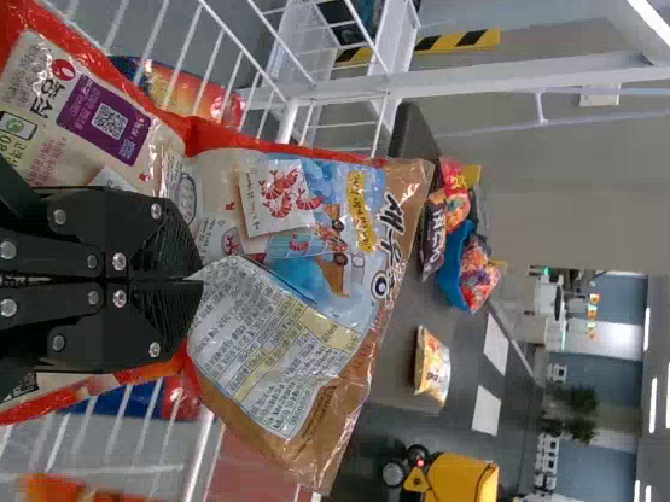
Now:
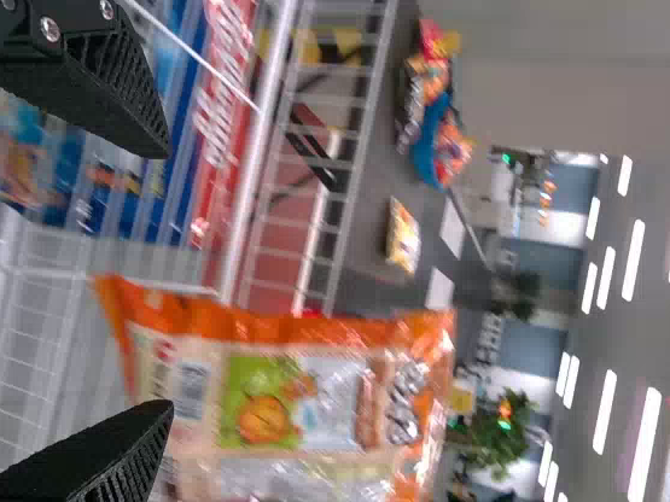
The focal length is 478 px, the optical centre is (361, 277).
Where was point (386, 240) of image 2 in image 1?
[414, 371]
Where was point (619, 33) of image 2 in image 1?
[637, 159]
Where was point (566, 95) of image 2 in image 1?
[593, 218]
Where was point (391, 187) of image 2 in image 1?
[420, 314]
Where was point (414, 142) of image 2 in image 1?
[439, 270]
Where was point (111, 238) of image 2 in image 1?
[76, 415]
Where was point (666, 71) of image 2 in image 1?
out of view
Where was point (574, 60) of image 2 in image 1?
[595, 186]
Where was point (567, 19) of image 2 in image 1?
[584, 149]
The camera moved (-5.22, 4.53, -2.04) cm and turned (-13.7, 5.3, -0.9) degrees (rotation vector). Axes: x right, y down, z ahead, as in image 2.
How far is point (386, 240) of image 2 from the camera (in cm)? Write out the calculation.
Match in image 1: (414, 371)
Lens distortion: small
Without the rotation = (414, 371) rotated by (13.7, -5.3, 0.9) degrees = (368, 256)
Shift in x = 368 − 386 = -18 px
Pixels from centre = 368 − 361 = 7 px
Depth = (focal length × move right − pixels from centre × move ahead) ÷ shift = (478 × (-5.22) − 7 × (-2.04)) ÷ (-18) = (-2495.16 − (-14.28)) ÷ (-18) = -2480.88 ÷ (-18) = 137.8 cm
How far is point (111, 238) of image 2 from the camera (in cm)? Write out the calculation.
Match in image 1: (76, 415)
Lens distortion: small
Without the rotation = (76, 415) rotated by (13.7, -5.3, 0.9) degrees = (24, 297)
Shift in x = 24 − 111 = -87 px
Pixels from centre = 24 − 361 = -337 px
Depth = (focal length × move right − pixels from centre × move ahead) ÷ shift = (478 × (-5.22) − (-337) × (-2.04)) ÷ (-87) = (-2495.16 − 687.48) ÷ (-87) = -3182.64 ÷ (-87) = 36.6 cm
